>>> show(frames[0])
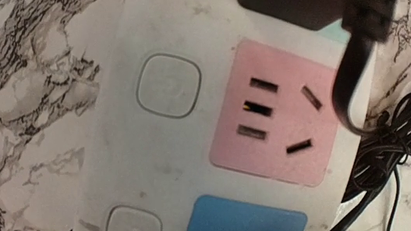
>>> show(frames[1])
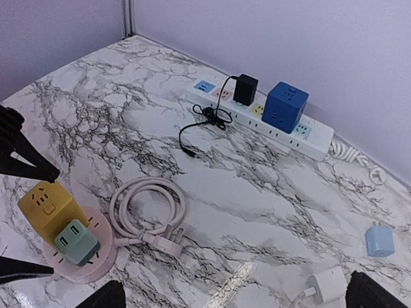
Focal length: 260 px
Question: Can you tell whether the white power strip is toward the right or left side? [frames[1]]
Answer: right

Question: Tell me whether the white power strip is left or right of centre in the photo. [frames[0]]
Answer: left

